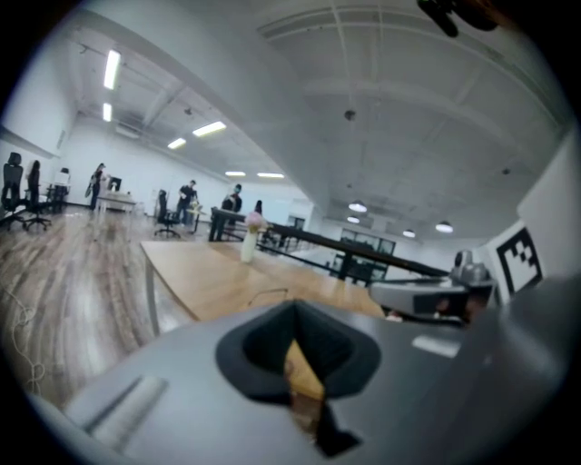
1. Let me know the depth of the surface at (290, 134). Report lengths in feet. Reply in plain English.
Close to 7.1 ft.
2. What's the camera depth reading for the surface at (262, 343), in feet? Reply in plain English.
Roughly 0.2 ft.
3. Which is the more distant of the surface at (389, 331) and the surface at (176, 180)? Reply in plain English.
the surface at (176, 180)
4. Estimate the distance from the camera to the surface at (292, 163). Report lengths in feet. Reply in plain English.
8.7 ft from the camera.
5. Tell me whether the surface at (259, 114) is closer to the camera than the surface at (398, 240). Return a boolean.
True
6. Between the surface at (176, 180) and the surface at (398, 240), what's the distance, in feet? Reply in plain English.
I'd say 29.9 ft.
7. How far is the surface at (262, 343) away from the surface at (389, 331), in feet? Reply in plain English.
Approximately 0.2 ft.
